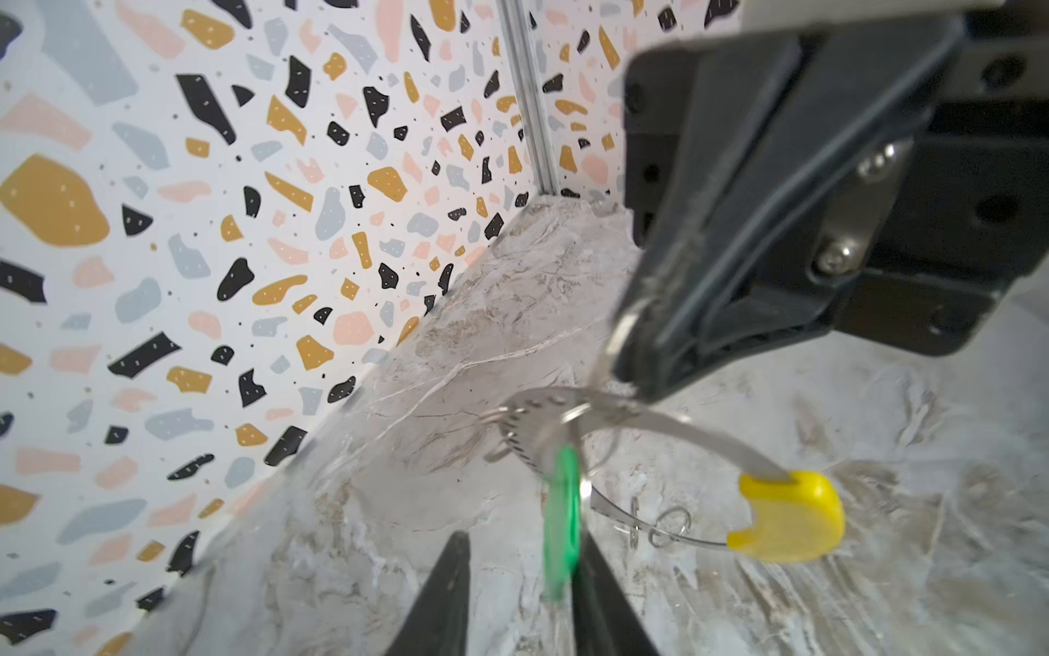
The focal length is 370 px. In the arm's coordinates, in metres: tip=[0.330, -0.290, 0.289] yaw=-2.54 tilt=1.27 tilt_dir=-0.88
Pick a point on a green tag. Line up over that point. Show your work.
Green tag: pixel (563, 529)
Where the gripper would land: below the picture
Offset right in the picture ≈ 0.014 m
Offset up in the picture ≈ 0.004 m
Picture right, in the arm's axes = (cos(yaw), sin(yaw)) = (cos(-2.54), sin(-2.54)) = (-0.824, -0.566)
Picture up, in the arm's axes = (-sin(yaw), cos(yaw)) = (0.566, -0.824)
Move = offset right × picture right + offset up × picture up = 0.014 × (-0.824, -0.566) + 0.004 × (0.566, -0.824) = (-0.009, -0.011) m
New position = tip + move = (0.330, -0.290) + (-0.009, -0.011) = (0.321, -0.301) m
Distance to move = √((-0.009)² + (-0.011)²) = 0.014 m
Lined up already (within 0.02 m)? 0.014 < 0.02, so yes
